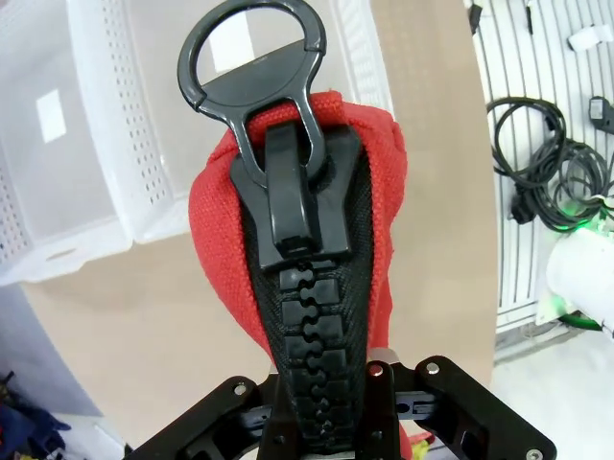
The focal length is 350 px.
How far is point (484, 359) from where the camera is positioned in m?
0.403

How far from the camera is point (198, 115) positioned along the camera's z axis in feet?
0.947

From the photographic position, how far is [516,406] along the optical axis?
128.0 cm

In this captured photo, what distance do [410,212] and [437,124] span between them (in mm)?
89

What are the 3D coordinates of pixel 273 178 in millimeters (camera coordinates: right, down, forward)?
(-8, -12, 75)

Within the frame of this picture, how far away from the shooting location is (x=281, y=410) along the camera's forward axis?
3.51 inches

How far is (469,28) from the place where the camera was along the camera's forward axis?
0.262 metres

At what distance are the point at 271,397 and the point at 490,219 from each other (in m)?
0.314

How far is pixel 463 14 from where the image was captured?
257mm

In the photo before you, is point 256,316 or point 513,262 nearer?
point 256,316

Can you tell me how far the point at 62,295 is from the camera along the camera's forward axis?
36.1 cm

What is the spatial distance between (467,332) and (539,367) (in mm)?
1493

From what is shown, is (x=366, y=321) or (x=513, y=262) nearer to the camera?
(x=366, y=321)

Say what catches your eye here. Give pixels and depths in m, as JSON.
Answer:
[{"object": "basket", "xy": [106, 143], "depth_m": 0.228}]

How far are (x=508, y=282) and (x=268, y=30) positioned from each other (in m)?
0.520

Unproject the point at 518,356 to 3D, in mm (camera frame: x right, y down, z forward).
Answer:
(1067, 619, 1483)

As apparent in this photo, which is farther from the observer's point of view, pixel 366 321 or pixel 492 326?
pixel 492 326

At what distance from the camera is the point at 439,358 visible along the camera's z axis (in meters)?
0.105
